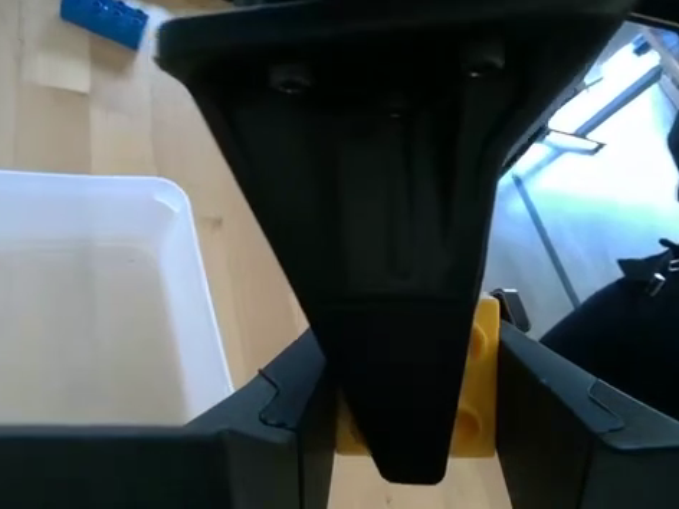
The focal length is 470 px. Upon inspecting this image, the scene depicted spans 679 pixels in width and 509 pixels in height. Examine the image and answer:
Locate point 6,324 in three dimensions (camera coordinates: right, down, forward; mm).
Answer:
(-198, 42, 289)

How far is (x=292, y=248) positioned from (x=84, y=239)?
32.2 centimetres

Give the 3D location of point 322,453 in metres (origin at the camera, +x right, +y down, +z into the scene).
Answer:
(-0.003, 0.032, 0.075)

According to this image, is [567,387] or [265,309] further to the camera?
[265,309]

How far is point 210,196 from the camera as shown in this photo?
41.5 cm

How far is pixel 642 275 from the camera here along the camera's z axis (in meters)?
0.58

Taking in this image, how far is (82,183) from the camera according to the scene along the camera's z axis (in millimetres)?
294

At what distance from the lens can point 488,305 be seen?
9.2 cm

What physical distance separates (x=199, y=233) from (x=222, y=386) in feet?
0.52

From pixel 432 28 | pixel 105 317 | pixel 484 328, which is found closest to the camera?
pixel 432 28

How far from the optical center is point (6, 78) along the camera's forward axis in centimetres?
37.4

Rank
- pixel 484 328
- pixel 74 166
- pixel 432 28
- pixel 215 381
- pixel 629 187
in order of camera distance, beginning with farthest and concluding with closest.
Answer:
pixel 629 187 > pixel 74 166 > pixel 215 381 > pixel 484 328 > pixel 432 28

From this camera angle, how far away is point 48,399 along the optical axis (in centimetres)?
28.1

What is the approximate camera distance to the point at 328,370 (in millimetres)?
78

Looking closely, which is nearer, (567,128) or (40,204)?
(40,204)

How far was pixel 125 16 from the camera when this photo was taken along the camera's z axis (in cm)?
44.8

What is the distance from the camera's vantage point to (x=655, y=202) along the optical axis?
2.07m

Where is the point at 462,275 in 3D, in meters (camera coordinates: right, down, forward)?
(0.017, 0.003, 0.063)

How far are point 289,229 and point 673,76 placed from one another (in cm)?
217.7

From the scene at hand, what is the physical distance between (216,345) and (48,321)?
4.45 inches

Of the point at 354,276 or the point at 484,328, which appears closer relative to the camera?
the point at 354,276

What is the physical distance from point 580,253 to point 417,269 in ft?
7.66

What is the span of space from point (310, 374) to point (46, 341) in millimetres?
283
